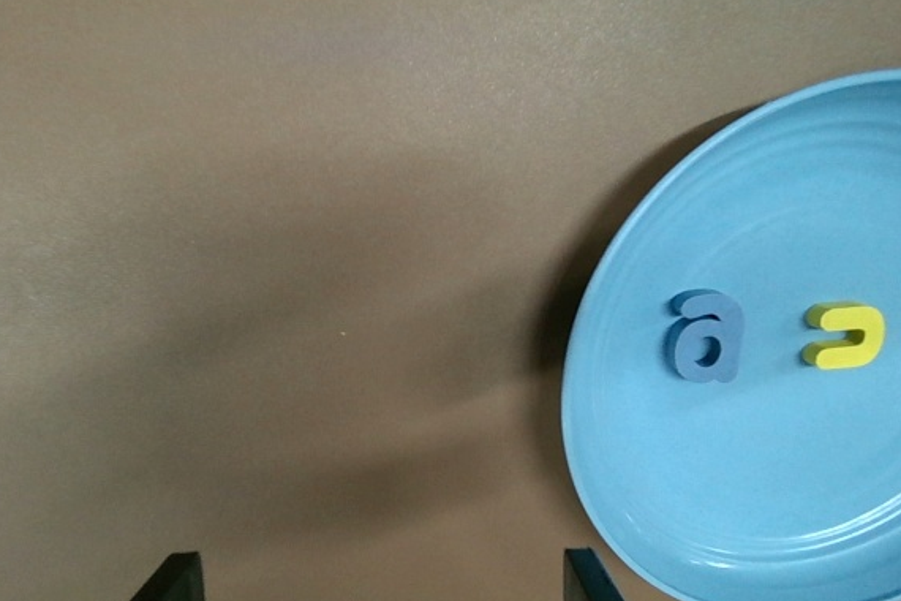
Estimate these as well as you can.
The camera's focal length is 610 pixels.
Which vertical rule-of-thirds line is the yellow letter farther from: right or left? Left.
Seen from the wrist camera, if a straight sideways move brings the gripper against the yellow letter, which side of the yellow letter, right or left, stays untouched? Right.
